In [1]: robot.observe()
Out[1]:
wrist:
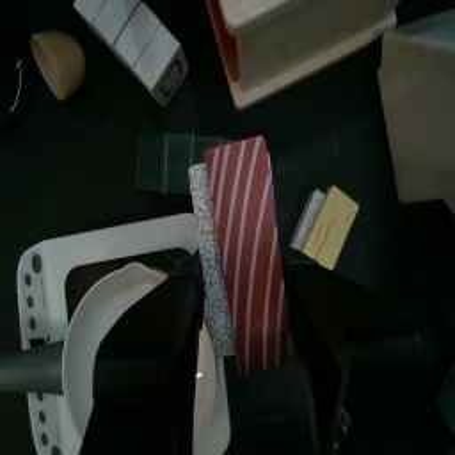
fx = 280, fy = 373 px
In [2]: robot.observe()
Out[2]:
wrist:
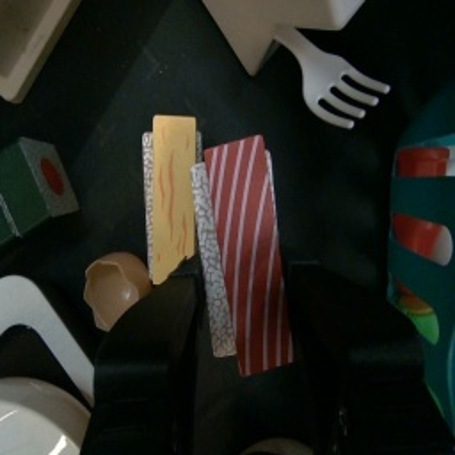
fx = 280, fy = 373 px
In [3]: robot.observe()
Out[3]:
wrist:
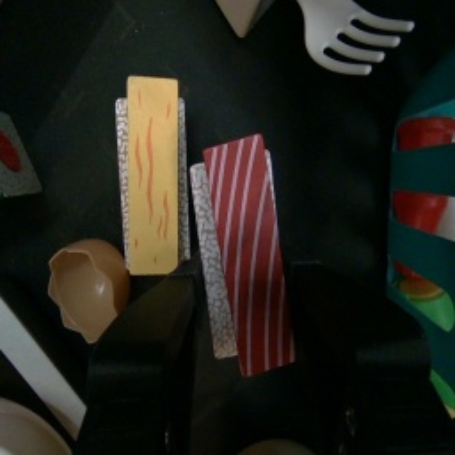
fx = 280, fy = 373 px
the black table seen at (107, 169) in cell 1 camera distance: 323 mm.
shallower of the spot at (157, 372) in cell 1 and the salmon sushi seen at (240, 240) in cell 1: The spot at (157, 372) in cell 1.
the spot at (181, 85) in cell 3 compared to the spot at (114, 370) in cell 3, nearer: The spot at (114, 370) in cell 3.
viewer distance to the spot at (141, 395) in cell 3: 70 mm.
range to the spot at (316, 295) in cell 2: 92 mm.
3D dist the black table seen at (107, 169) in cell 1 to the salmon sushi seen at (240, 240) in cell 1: 256 mm.
